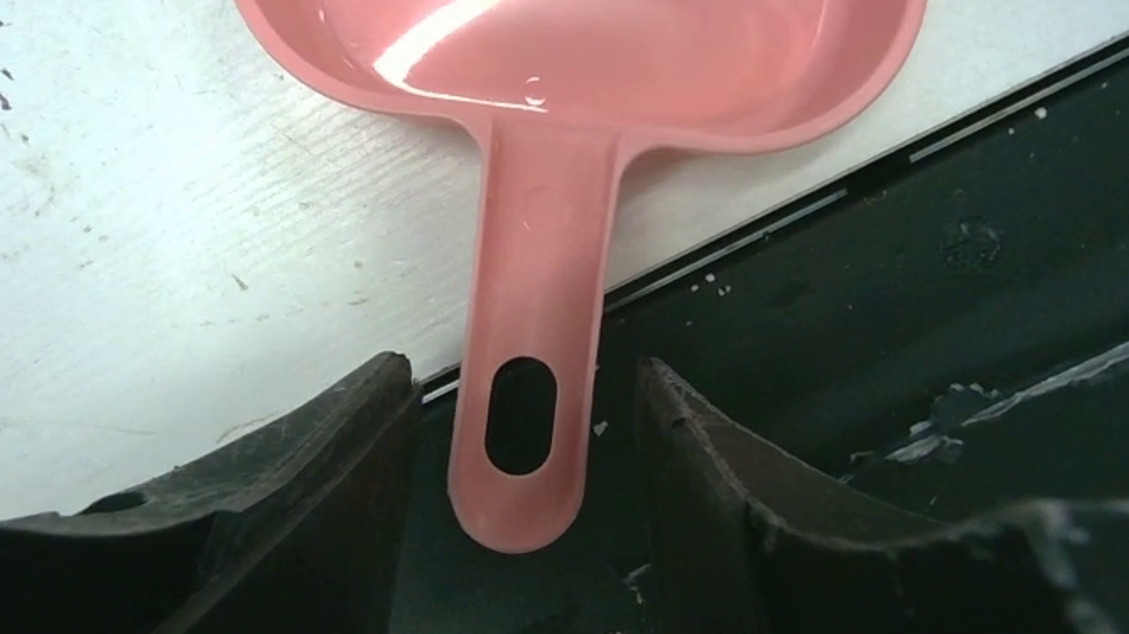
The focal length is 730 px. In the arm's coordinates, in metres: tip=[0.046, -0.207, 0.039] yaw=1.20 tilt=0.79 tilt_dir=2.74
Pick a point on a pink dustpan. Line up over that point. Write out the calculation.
Pink dustpan: at (606, 14)
Spot straight below the gripper: (521, 368)
Gap right in the picture ≈ 0.019 m
Gap up in the picture ≈ 0.077 m
Picture right, in the arm's axes = (cos(yaw), sin(yaw)) = (cos(1.20), sin(1.20)) = (0.362, 0.932)
Picture up, in the arm's axes = (-sin(yaw), cos(yaw)) = (-0.932, 0.362)
Move = gap right × picture right + gap up × picture up = 0.019 × (0.362, 0.932) + 0.077 × (-0.932, 0.362) = (-0.065, 0.046) m
Goal = tip + move = (0.046, -0.207) + (-0.065, 0.046) = (-0.019, -0.161) m
Distance to move = √((-0.065)² + 0.046²) = 0.080 m
Lined up before the move (within 0.02 m)? 0.080 ≥ 0.02, so no
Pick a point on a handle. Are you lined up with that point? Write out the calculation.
Handle: at (552, 166)
Spot straight below the gripper: (521, 368)
Gap right in the picture ≈ 0.007 m
Gap up in the picture ≈ 0.041 m
Picture right, in the arm's axes = (cos(yaw), sin(yaw)) = (cos(1.20), sin(1.20)) = (0.362, 0.932)
Picture up, in the arm's axes = (-sin(yaw), cos(yaw)) = (-0.932, 0.362)
Move = gap right × picture right + gap up × picture up = 0.007 × (0.362, 0.932) + 0.041 × (-0.932, 0.362) = (-0.036, 0.021) m
Goal = tip + move = (0.046, -0.207) + (-0.036, 0.021) = (0.010, -0.186) m
Distance to move = √((-0.036)² + 0.021²) = 0.042 m
Lined up (within 0.02 m)? 0.042 ≥ 0.02, so no
